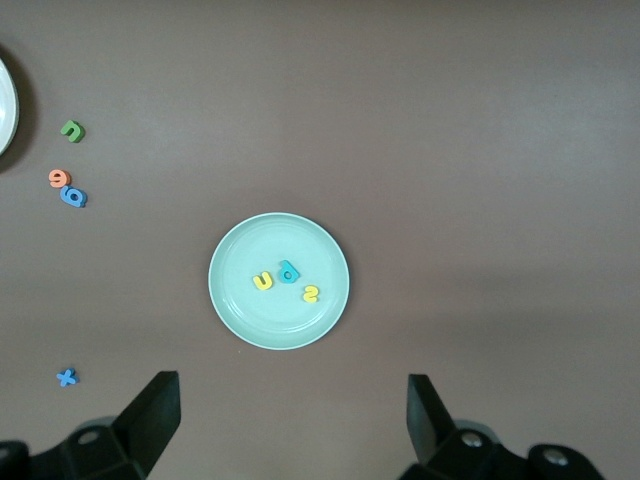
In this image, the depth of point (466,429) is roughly 10.7 cm.
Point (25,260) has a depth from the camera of 57.5 cm.
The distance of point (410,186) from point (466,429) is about 46.9 cm.
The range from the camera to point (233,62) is 53.1 cm.
